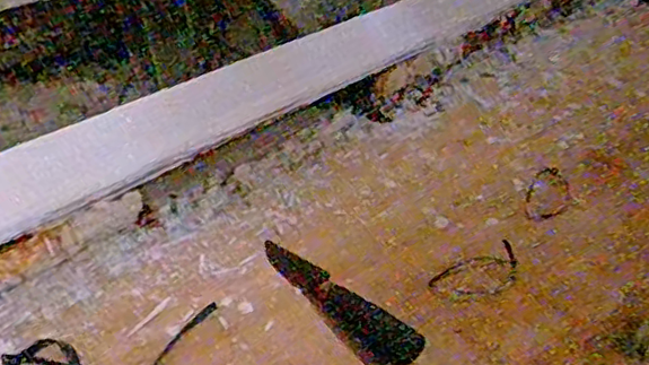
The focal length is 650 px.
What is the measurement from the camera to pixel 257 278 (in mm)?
611

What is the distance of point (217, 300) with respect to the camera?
1.941 ft

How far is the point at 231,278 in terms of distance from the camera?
0.61 m

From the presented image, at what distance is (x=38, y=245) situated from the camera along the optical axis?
59.6 cm

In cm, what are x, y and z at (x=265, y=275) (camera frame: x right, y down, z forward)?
(-5.5, 8.7, 61.3)

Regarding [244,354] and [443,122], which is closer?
[244,354]

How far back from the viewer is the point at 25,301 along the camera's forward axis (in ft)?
1.91

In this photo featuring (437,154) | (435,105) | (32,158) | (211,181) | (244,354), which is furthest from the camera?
(435,105)

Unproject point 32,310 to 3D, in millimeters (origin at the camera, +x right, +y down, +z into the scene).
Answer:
(-252, 110, 573)

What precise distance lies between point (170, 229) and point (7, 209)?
0.15 metres

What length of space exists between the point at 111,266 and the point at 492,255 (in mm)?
364

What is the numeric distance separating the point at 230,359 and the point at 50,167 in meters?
0.24

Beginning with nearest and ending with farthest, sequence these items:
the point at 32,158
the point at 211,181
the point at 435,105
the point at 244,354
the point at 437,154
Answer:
the point at 244,354 → the point at 32,158 → the point at 211,181 → the point at 437,154 → the point at 435,105

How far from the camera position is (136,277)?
616 millimetres

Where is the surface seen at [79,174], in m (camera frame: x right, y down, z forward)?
(-0.225, -0.007, 0.617)

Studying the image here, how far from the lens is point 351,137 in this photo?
82.2 cm

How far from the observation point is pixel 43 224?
0.60m

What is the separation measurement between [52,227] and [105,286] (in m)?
0.07

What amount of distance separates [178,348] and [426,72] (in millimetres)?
562

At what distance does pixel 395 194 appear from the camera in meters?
0.74

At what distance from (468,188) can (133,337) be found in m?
0.40

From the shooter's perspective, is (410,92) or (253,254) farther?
(410,92)

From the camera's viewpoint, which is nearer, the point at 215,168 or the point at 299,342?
the point at 299,342
